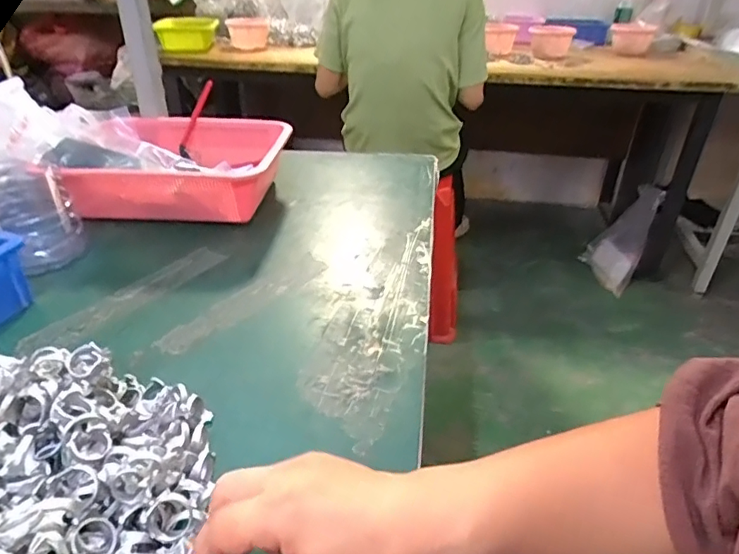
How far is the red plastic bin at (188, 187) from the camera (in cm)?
72.3
